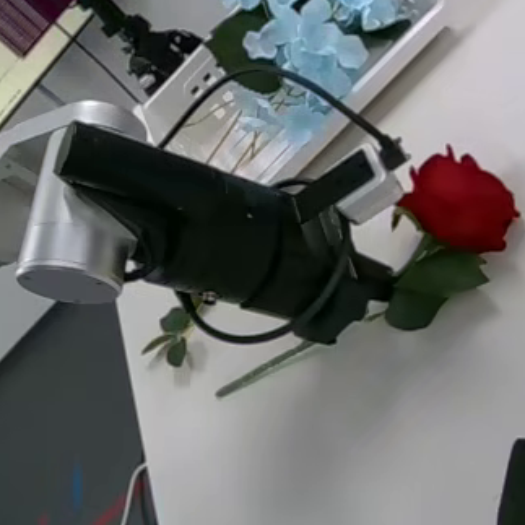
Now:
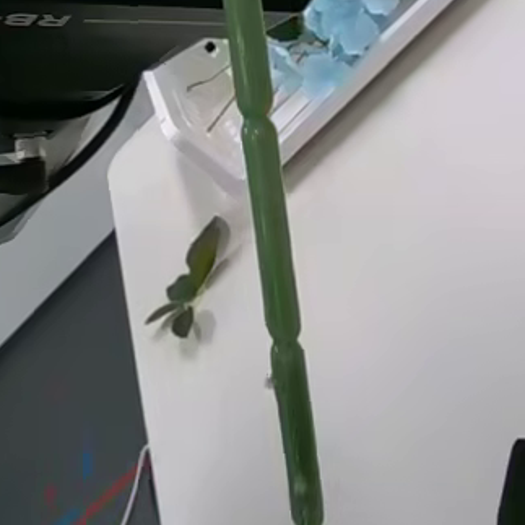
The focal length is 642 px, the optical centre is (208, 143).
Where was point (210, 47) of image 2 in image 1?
[195, 90]
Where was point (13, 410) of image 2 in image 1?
[2, 438]
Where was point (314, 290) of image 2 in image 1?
hidden
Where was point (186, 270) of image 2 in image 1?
[178, 304]
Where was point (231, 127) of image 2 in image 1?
[217, 167]
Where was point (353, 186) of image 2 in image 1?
hidden
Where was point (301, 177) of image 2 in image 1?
hidden
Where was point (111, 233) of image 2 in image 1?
hidden
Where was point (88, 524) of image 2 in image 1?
out of view
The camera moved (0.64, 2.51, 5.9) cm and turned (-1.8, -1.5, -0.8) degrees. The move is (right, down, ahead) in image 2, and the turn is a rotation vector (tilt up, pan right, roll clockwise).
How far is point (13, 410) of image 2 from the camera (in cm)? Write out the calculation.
Same point in image 1: (2, 438)
Lens distortion: small
Corrected for the turn = (2, 438) rotated by (1.8, 1.5, 0.8) degrees = (19, 409)
Shift in x = 19 − 13 = 6 px, too small to triangulate
Depth by eye ≈ 239.9 cm
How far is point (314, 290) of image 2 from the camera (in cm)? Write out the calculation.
Same point in image 1: hidden, so can't triangulate
Depth by eye ≈ 51.9 cm
